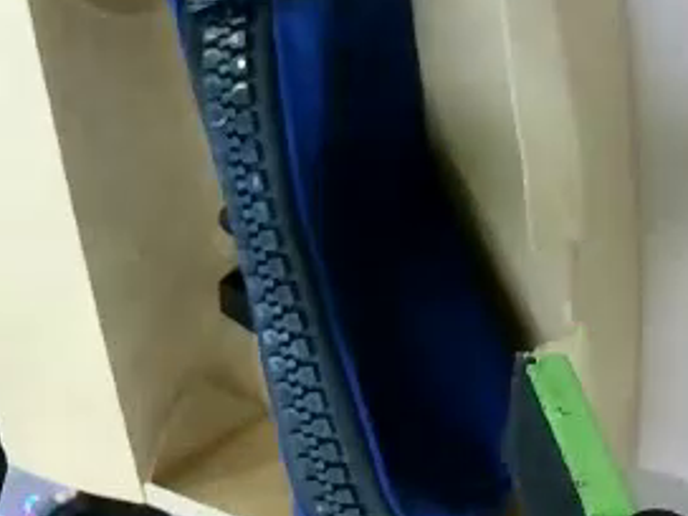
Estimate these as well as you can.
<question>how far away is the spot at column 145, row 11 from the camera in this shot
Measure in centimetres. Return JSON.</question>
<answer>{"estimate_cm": 31.2}</answer>
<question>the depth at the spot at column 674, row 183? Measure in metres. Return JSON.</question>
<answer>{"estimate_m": 0.277}</answer>
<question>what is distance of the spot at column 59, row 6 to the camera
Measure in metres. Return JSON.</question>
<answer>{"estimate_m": 0.279}</answer>
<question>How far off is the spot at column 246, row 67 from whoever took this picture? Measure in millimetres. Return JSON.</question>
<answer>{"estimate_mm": 219}</answer>
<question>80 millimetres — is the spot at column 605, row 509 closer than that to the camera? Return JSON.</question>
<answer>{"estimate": false}</answer>
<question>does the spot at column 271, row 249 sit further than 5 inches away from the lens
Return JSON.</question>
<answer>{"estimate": true}</answer>
